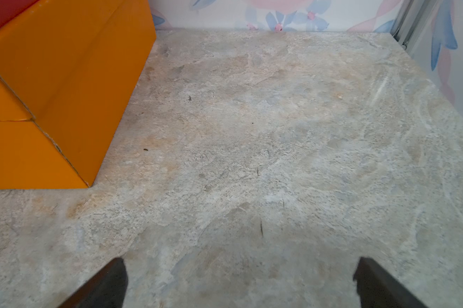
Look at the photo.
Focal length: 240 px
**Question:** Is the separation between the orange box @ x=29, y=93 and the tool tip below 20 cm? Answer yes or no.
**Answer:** Yes.

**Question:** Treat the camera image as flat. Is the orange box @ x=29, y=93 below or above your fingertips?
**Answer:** Above.

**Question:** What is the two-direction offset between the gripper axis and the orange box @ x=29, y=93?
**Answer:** Left: 12.7 cm / up: 4.8 cm.

